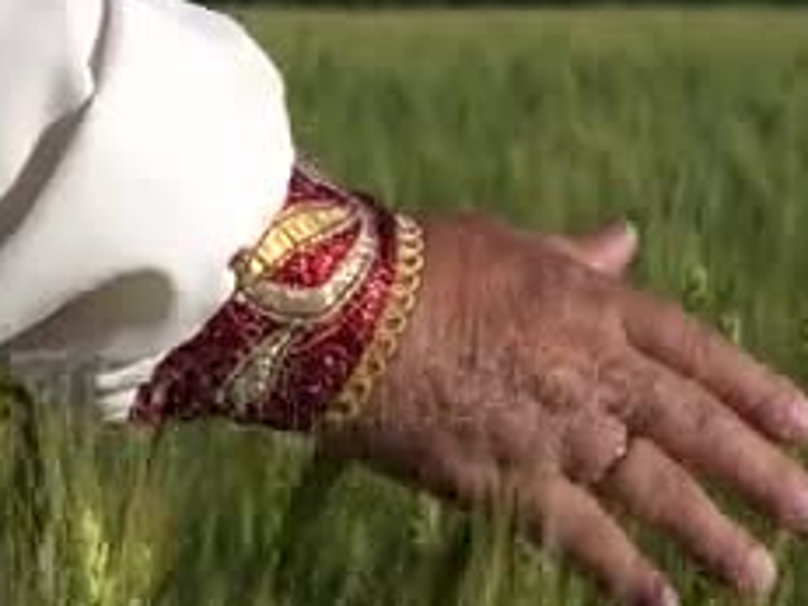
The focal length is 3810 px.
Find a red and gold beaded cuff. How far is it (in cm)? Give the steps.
Location: (299, 317)
Endpoints: (162, 422), (404, 215)
Span in the image = √((404 - 162)² + (422 - 215)²) = 318 px
True span ≈ 11.5 cm
Distance = focal length × true span / span in the image = 3810 × 11.5 / 318 = 137.8 cm
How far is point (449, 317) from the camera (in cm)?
139.2
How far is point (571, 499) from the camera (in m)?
1.41
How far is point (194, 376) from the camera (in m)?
1.38
